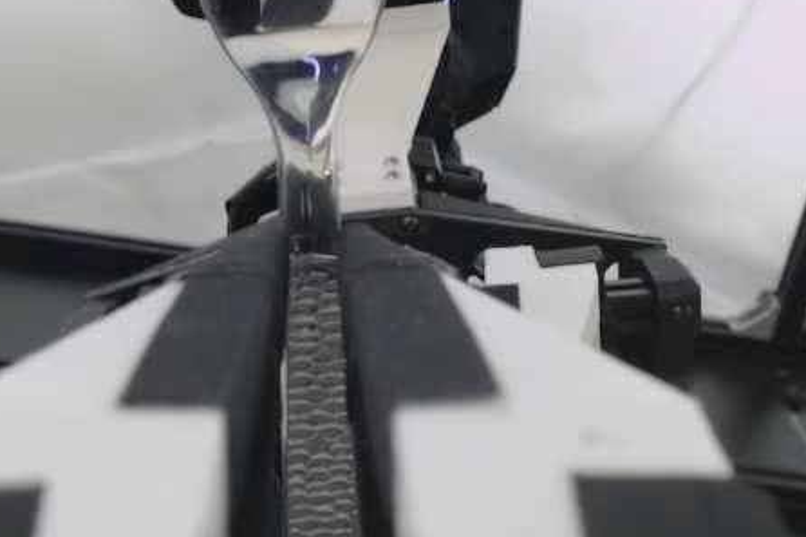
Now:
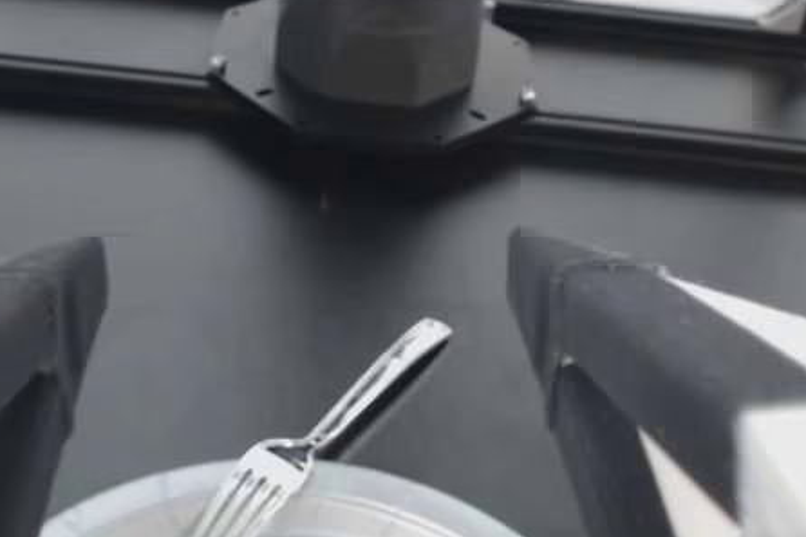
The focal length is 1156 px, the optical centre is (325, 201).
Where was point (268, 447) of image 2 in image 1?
out of view
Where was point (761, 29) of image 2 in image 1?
[734, 335]
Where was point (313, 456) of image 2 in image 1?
out of view
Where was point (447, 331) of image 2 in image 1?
out of view
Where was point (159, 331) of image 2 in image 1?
out of view
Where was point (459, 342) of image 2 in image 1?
out of view
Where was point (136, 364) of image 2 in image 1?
out of view
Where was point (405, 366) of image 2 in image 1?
out of view
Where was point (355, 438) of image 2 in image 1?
out of view
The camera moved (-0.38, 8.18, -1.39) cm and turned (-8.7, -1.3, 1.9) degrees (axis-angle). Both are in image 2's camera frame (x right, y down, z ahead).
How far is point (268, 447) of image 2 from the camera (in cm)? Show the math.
Match in image 1: out of view, so can't triangulate
Depth by eye ≈ 47.3 cm
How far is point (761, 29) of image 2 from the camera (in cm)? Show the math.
Match in image 1: (734, 335)
Lens distortion: small
With the camera's turn undone = (734, 335) rotated by (8.7, 1.3, -1.9) degrees = (763, 145)
Disparity in y = 145 - 29 = 116 px
Pixels from centre = 145 - 201 = -56 px
Depth = (focal length × move down - pixels from centre × move ahead) / disparity = (1156 × 8.18 - (-56) × (-1.39)) / 116 = (9456.08 - 77.84) / 116 = 9378.24 / 116 = 80.8 cm
